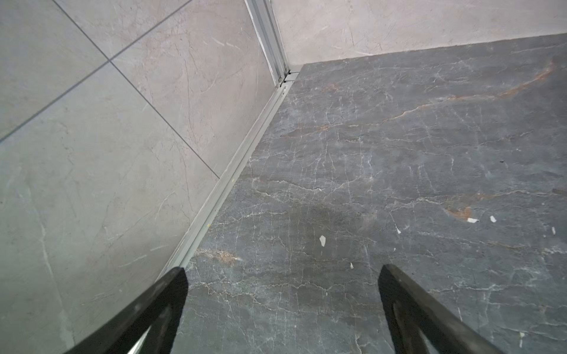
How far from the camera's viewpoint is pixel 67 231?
8.37 inches

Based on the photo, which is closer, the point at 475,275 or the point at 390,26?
the point at 475,275

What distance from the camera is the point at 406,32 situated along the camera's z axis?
33.7cm

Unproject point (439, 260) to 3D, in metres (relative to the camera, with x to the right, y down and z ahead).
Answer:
(0.128, 0.072, 0.164)

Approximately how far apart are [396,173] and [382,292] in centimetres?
15.8

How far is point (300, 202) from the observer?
0.784 ft

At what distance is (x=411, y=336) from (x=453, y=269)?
12.1cm

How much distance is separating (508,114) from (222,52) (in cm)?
39.9

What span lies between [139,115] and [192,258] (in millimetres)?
183

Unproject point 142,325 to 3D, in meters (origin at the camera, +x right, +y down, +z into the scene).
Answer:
(-0.046, 0.048, 0.065)

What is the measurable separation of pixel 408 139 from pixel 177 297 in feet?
0.85

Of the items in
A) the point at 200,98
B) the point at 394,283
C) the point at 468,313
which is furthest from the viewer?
the point at 200,98

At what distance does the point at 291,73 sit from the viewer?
0.46 m

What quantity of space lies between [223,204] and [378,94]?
27.2 centimetres

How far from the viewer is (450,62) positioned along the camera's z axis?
0.28 m

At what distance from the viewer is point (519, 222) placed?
160 millimetres

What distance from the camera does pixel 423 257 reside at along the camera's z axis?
16.9 cm

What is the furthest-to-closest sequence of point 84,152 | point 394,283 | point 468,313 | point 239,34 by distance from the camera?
point 239,34, point 84,152, point 468,313, point 394,283

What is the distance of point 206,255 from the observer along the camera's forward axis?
24.1 cm

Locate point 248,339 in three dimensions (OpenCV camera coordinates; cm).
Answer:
(-3.1, 14.3, 17.8)

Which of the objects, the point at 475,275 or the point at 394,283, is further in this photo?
the point at 475,275

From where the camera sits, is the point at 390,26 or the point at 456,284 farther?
the point at 390,26

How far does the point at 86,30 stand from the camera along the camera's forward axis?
0.20 metres
